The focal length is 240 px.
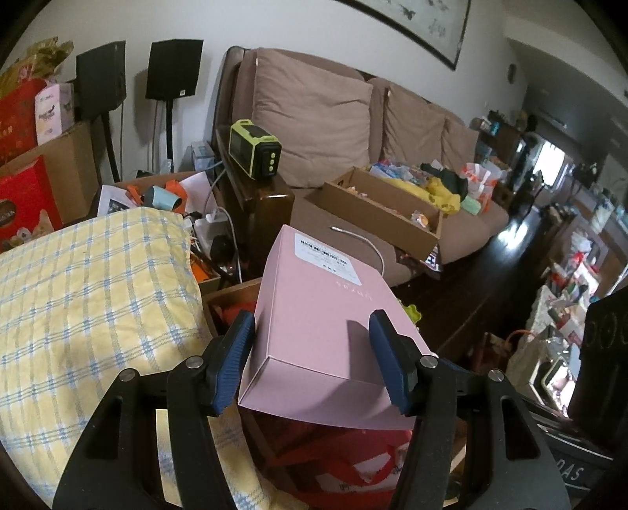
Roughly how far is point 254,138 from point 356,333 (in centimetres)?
41.3

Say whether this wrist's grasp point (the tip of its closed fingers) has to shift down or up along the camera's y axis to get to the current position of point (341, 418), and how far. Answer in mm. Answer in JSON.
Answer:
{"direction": "down", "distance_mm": 49}

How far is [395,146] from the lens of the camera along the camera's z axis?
1.070m

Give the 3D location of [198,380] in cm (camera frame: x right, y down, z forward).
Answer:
(-3.8, 4.3, 6.7)

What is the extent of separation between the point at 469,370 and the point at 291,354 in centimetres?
110.3

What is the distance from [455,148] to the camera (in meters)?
1.333

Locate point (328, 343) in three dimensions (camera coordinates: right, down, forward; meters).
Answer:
(0.008, 0.041, 0.104)

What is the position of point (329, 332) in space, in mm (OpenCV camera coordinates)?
(8, 38, 112)

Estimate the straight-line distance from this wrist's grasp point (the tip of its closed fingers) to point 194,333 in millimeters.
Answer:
124

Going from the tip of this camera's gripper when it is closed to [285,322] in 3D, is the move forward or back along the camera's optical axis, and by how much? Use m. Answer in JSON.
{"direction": "back", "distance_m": 0.027}

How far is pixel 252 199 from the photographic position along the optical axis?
40.7 centimetres

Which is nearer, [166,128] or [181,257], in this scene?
[181,257]

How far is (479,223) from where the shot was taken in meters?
1.038

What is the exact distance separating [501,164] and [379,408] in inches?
108.83

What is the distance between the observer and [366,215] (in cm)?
67.8

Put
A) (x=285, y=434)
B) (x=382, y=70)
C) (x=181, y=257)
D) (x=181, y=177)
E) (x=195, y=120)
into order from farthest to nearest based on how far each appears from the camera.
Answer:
(x=382, y=70) → (x=195, y=120) → (x=181, y=177) → (x=181, y=257) → (x=285, y=434)

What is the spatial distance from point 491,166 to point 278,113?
2.161 meters

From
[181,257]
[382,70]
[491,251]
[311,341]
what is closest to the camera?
[311,341]

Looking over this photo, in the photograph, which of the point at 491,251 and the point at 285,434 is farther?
the point at 491,251

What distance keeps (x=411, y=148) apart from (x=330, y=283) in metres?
1.220

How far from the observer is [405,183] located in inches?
32.71

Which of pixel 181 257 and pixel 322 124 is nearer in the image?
pixel 181 257

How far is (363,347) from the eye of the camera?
11.4 centimetres

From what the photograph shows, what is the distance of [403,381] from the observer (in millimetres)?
69

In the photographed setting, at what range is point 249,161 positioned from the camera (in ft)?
1.424

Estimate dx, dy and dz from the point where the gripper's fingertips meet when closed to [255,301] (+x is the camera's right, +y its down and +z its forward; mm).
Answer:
(-91, 45, 251)

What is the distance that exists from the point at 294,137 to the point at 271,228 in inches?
17.63
